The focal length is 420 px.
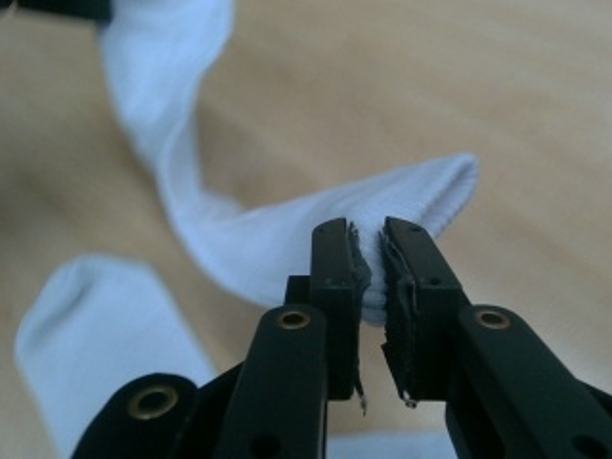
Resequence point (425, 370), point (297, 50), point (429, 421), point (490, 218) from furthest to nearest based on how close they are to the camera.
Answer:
point (297, 50) > point (490, 218) > point (429, 421) > point (425, 370)

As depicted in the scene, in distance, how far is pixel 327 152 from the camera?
10.29 inches

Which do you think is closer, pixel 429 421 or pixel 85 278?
pixel 429 421

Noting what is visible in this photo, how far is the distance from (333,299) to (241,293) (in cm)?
15.6

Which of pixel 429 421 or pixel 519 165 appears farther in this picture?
pixel 519 165

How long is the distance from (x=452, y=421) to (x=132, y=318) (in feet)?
0.661

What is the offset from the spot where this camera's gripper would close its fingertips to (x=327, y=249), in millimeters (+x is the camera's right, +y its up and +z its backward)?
(-11, 2, 21)

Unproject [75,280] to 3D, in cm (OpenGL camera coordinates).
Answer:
(-13.5, -3.0, -25.2)

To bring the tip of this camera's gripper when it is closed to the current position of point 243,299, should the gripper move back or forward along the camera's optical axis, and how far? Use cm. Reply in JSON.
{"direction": "forward", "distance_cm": 11.4}

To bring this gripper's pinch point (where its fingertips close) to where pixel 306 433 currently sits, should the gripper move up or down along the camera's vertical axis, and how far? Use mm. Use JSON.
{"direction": "down", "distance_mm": 17}

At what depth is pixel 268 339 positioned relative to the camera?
0.065 metres

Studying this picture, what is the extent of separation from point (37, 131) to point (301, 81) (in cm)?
20.2

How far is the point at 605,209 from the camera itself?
211 millimetres

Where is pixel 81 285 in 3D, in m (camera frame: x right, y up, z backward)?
(-0.130, -0.033, -0.249)

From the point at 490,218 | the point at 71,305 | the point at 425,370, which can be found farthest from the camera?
the point at 71,305

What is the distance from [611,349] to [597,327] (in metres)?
0.010

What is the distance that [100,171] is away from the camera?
11.40 inches

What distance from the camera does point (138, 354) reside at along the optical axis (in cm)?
22.1

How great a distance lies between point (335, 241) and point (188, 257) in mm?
168

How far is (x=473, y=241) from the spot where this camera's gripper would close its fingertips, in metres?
0.128

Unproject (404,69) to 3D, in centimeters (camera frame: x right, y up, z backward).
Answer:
(6.8, 11.0, -28.2)

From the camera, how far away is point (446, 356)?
0.075 metres

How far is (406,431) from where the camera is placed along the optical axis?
0.182 metres

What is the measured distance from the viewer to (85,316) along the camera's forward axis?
0.784 feet

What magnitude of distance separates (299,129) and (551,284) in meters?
0.174

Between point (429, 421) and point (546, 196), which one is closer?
point (429, 421)

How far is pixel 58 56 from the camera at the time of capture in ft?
1.185
